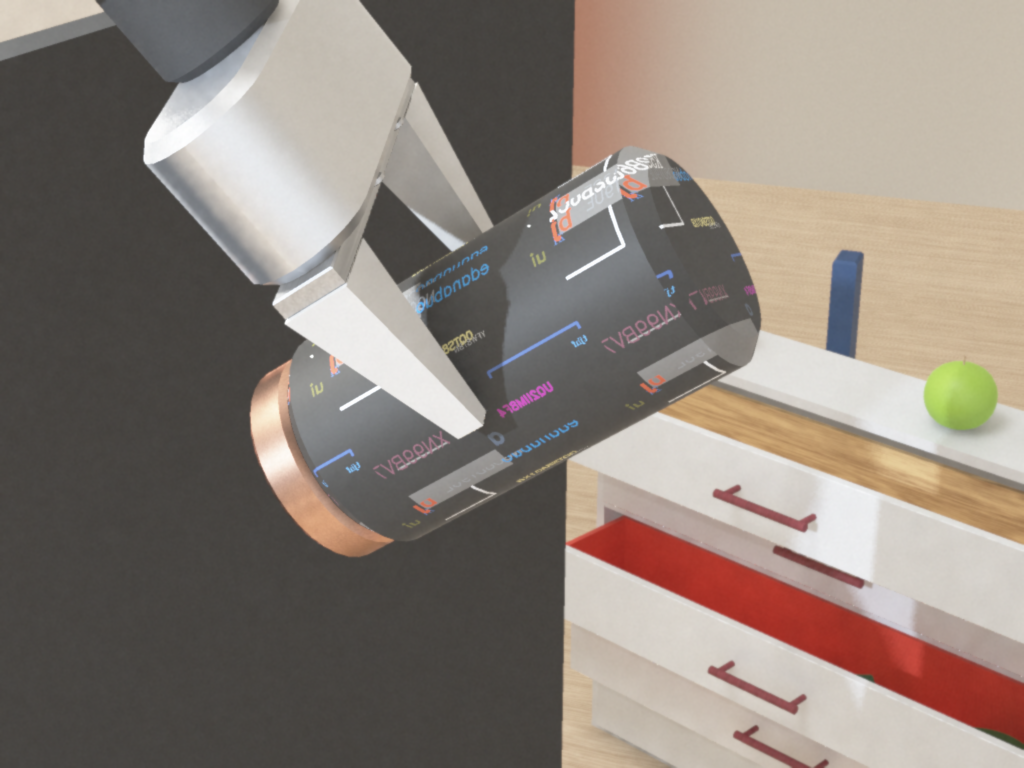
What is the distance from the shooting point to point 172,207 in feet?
2.342

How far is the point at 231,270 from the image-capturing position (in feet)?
2.521

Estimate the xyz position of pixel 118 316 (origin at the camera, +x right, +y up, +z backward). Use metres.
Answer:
(-0.156, 0.027, -0.687)

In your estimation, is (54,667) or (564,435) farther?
(54,667)

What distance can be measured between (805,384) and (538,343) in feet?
5.490

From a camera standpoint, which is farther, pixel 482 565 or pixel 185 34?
pixel 482 565

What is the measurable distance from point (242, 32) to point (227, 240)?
0.055 m

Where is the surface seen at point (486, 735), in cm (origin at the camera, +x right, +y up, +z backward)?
(-1.8, -24.4, -120.0)

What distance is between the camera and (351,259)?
0.442 meters

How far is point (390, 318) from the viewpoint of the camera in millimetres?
449

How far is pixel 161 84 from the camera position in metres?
0.693

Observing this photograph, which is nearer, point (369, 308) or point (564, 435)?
point (369, 308)

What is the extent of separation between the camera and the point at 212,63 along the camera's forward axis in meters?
0.449

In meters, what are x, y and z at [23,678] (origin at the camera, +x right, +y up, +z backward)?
(-0.186, -0.112, -0.659)

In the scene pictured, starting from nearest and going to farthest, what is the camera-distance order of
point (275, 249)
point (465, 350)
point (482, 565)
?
point (275, 249)
point (465, 350)
point (482, 565)

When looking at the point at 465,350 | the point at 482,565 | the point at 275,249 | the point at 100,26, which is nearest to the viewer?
the point at 275,249

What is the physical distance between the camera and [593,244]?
0.463m

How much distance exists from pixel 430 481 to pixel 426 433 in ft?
0.055

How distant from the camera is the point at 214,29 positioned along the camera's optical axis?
44.3 centimetres

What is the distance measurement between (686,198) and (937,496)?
1567 millimetres

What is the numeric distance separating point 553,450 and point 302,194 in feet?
0.370

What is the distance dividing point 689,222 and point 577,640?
6.325 feet

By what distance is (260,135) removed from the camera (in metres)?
0.423
